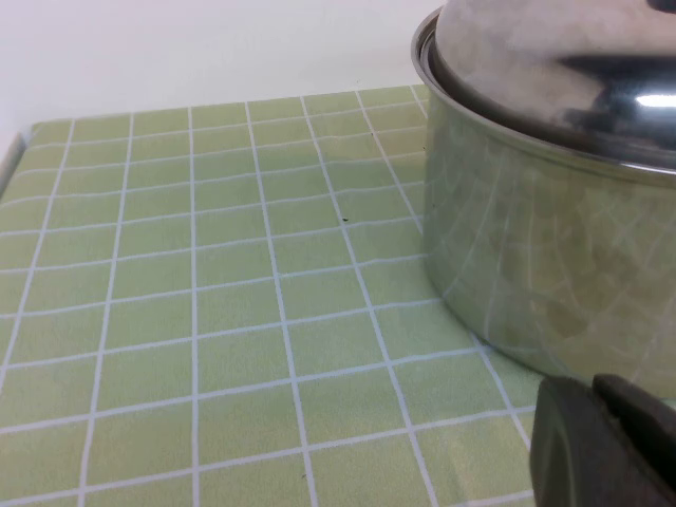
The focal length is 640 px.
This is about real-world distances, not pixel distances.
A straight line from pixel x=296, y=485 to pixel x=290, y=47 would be 37.8 cm long.
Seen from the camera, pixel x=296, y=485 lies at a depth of 27.3 cm.
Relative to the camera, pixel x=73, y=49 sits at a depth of 50.8 cm.
